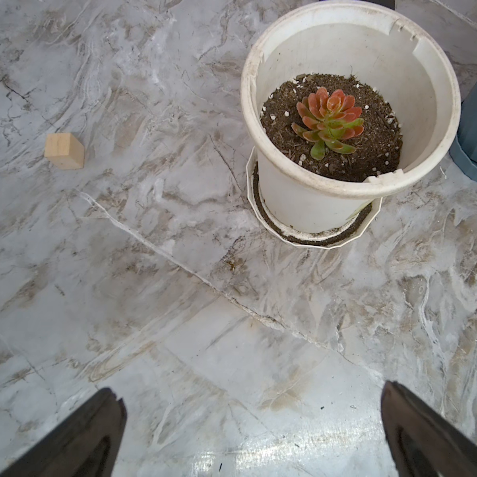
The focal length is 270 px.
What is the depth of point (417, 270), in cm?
31.2
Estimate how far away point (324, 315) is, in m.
0.301
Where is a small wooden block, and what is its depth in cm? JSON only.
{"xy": [64, 150], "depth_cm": 31.9}
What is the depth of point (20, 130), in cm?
35.8
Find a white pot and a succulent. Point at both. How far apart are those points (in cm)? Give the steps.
White pot: pixel (337, 37), depth ≈ 23.2 cm
Succulent: pixel (329, 115), depth ≈ 23.5 cm
Difference across the image ≈ 6.3 cm
Depth difference = 23.5 − 23.2 = 0.3 cm
Total distance = √(difference across the image² + depth difference²) = √(6.3² + 0.3²) = 6.3 cm
